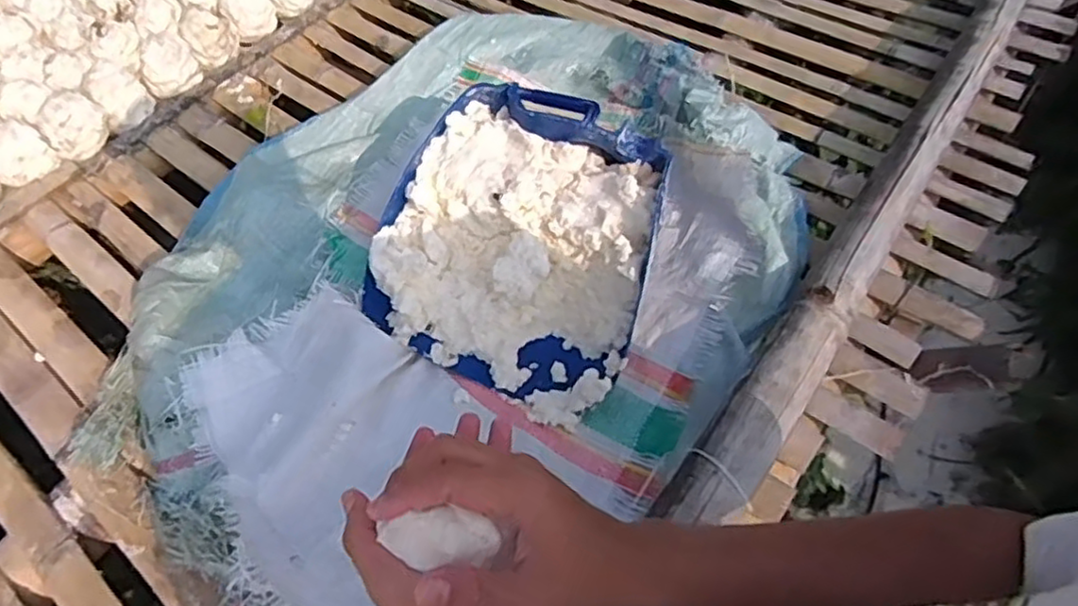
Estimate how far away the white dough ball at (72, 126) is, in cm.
101.5
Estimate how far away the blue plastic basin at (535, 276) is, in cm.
78.4
